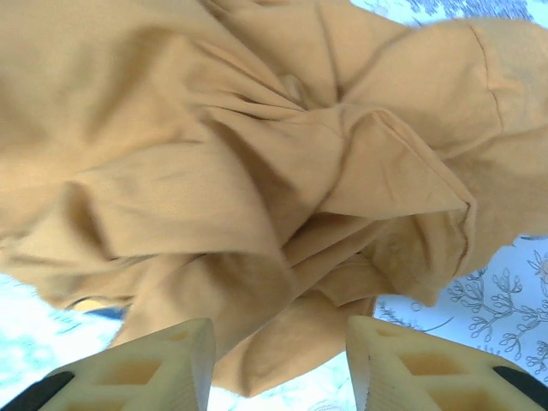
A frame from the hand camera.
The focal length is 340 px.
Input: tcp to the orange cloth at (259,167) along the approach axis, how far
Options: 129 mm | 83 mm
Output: 83 mm
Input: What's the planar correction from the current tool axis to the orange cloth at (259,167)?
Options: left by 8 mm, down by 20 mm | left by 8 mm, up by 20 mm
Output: left by 8 mm, up by 20 mm
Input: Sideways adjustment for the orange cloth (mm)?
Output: Left by 8 mm.
